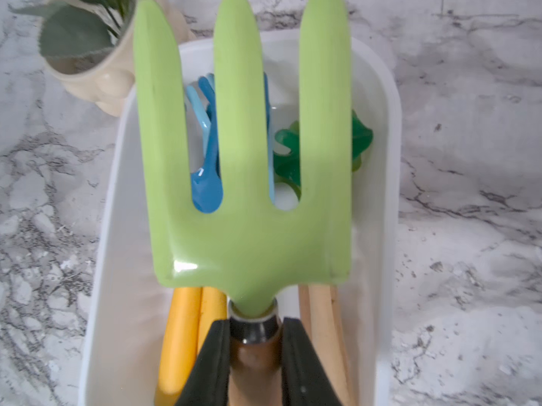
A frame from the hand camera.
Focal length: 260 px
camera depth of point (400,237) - 179 mm
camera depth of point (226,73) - 75 mm
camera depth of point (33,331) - 234 mm
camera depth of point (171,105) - 75 mm
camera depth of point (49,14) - 125 mm
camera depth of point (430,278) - 174 mm
